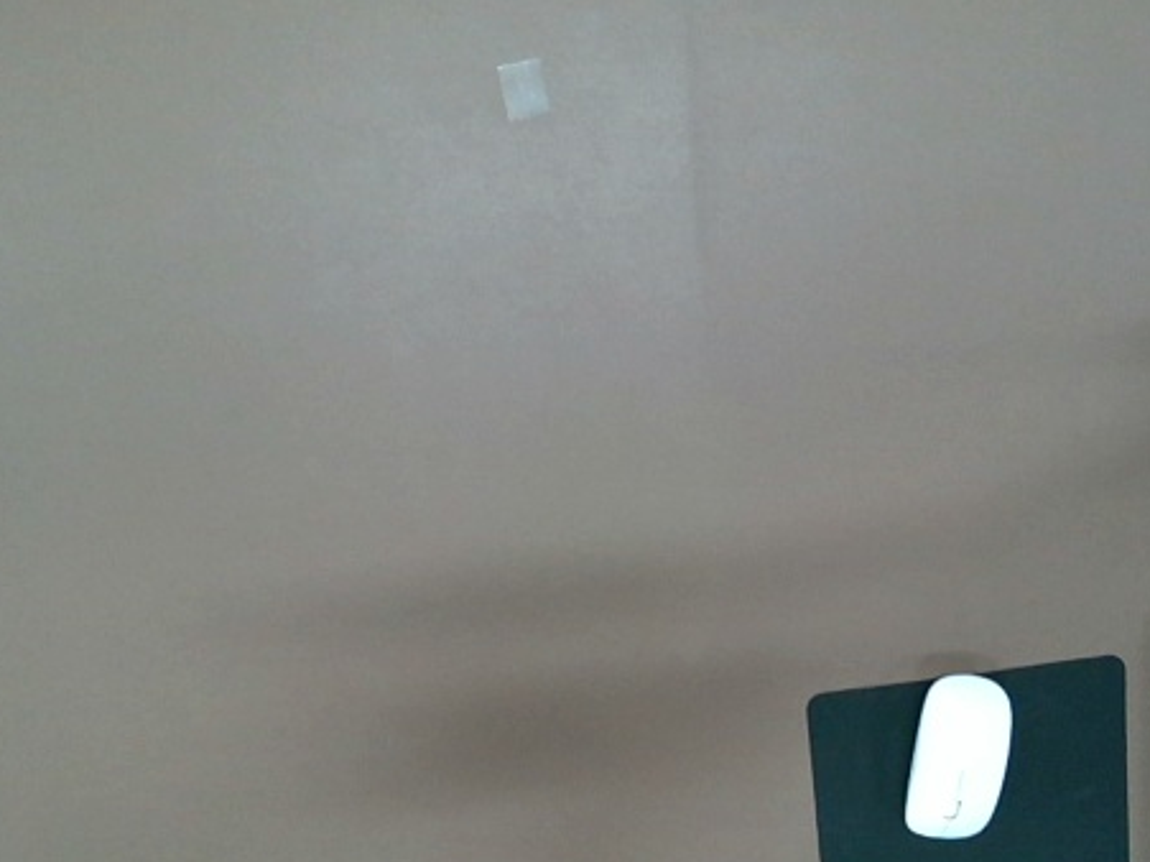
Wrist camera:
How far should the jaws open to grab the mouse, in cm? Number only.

5.9

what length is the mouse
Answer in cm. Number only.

11.0

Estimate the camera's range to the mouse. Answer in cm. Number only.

62.3

